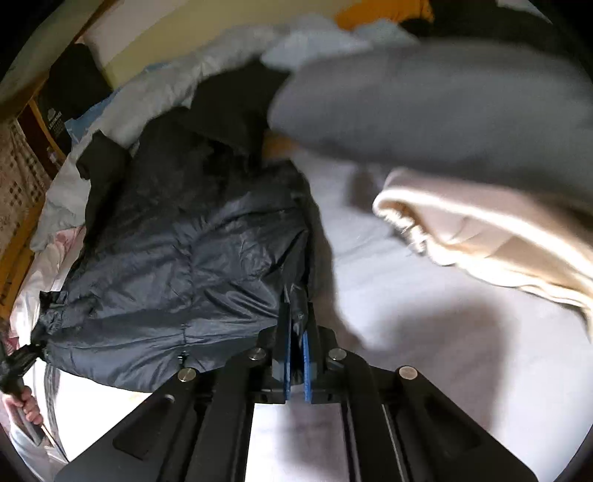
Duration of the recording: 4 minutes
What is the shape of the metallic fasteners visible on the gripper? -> Round
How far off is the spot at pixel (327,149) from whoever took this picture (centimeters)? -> 11.7 centimetres
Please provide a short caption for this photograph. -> Gripper above clothing on a white surface
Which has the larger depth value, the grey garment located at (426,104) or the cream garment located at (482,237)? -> the cream garment
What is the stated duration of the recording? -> 4 minutes
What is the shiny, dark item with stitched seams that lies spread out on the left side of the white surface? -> A black puffer jacket
